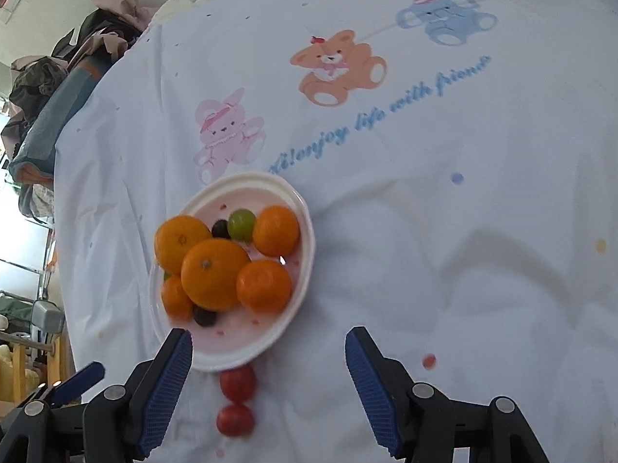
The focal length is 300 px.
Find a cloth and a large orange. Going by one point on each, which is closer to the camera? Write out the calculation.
Cloth: at (480, 167), depth ≈ 17.7 cm
Large orange: at (211, 268), depth ≈ 23.7 cm
Comparison: 17.7 < 23.7
Closer: cloth
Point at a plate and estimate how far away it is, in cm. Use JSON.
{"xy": [241, 333], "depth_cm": 25.7}
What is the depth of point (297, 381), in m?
0.213
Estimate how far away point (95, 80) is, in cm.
64.9
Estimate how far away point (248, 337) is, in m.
0.248
